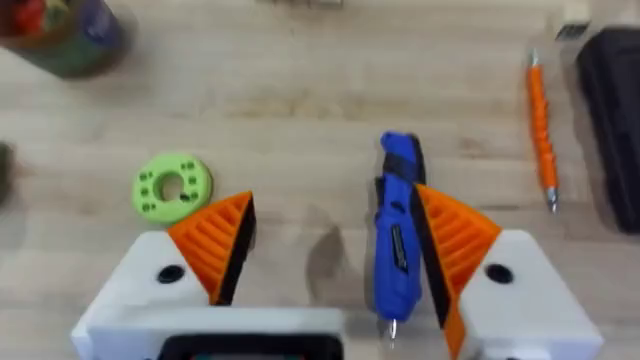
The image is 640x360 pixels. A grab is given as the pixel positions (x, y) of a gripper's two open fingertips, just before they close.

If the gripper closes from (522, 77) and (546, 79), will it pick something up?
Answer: No

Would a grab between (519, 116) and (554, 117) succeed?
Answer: Yes

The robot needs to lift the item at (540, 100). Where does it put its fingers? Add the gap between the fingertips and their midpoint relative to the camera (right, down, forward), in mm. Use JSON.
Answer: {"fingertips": [[522, 130], [551, 129]], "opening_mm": 34, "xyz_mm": [255, -54, 438]}

